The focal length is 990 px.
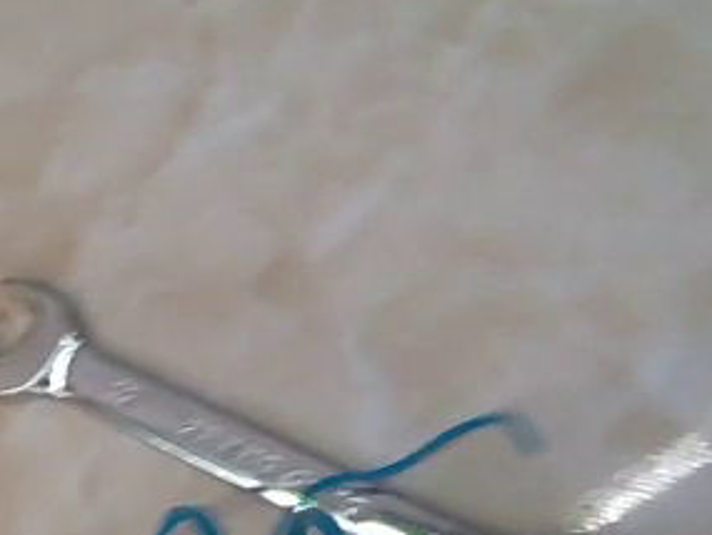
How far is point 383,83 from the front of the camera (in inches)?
8.47

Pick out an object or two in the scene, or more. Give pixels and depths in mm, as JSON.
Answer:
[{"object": "steel wrench", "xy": [206, 433], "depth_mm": 195}]

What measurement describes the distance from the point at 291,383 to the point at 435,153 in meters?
0.056

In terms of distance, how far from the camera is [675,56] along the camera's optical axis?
209mm

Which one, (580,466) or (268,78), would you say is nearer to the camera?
(580,466)

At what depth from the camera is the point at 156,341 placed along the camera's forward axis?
20.5 centimetres

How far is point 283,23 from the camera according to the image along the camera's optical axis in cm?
22.2

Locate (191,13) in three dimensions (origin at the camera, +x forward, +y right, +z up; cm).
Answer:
(22.6, -3.8, 5.7)

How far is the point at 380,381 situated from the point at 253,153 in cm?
5.7

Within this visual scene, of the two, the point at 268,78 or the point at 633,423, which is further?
the point at 268,78

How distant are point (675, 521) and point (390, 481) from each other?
53 mm

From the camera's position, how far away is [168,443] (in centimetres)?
19.6

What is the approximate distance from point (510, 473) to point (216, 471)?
0.190 ft

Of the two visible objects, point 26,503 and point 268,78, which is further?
point 268,78

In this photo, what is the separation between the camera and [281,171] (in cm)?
21.2

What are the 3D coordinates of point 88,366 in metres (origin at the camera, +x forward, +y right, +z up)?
(0.201, -0.056, -0.021)

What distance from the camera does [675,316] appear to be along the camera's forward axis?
193 millimetres

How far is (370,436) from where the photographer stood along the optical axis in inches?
7.61
